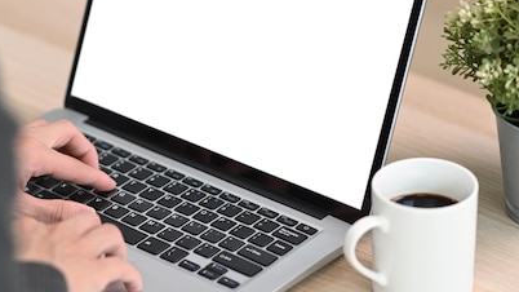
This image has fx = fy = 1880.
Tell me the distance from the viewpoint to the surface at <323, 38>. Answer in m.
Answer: 1.57 m
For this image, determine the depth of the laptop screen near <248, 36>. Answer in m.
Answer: 1.61 m
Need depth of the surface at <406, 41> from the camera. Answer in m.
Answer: 1.52 m
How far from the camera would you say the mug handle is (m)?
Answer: 1.42 m
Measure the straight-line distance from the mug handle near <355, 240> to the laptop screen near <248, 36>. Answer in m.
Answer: 0.26 m
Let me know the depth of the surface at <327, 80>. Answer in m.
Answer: 1.56 m
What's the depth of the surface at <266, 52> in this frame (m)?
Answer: 1.60 m
